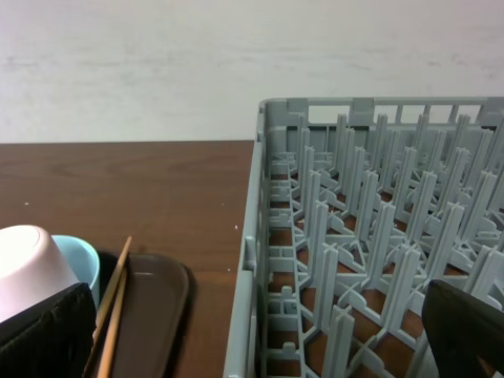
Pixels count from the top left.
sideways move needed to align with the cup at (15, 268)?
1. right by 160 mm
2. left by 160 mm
2
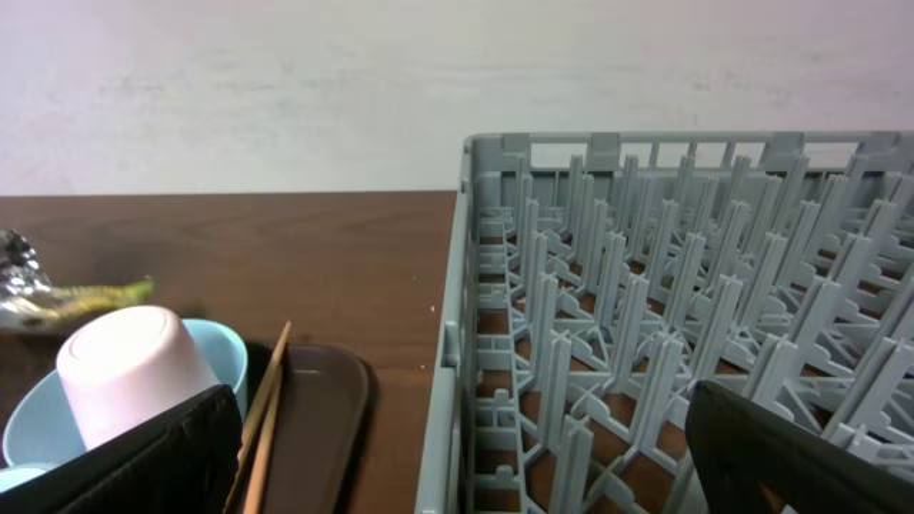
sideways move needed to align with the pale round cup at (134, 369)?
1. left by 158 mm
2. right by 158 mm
1
